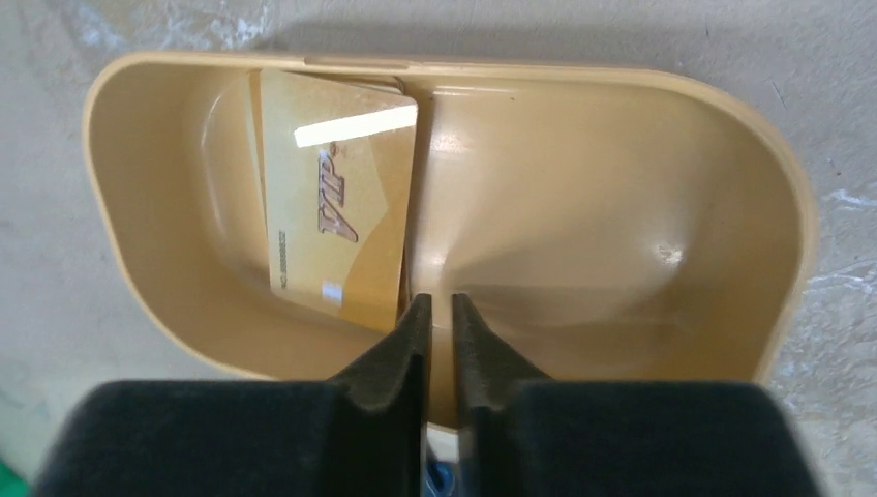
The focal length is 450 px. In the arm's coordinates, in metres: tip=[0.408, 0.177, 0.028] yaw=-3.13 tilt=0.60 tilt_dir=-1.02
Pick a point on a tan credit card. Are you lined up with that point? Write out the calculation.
Tan credit card: pixel (333, 128)
Spot straight below the gripper: (451, 289)
Gap right in the picture ≈ -0.033 m
Gap up in the picture ≈ 0.055 m
Picture right, in the arm's axes = (cos(yaw), sin(yaw)) = (cos(-3.13), sin(-3.13)) = (-1.000, -0.012)
Picture up, in the arm's axes = (-sin(yaw), cos(yaw)) = (0.012, -1.000)
Move = gap right · picture right + gap up · picture up = -0.033 · (-1.000, -0.012) + 0.055 · (0.012, -1.000) = (0.034, -0.055) m
Goal = tip + move = (0.408, 0.177) + (0.034, -0.055) = (0.442, 0.122) m
Length of the move = √(0.034² + (-0.055)²) = 0.065 m
Lined up (within 0.02 m)? 0.065 ≥ 0.02, so no
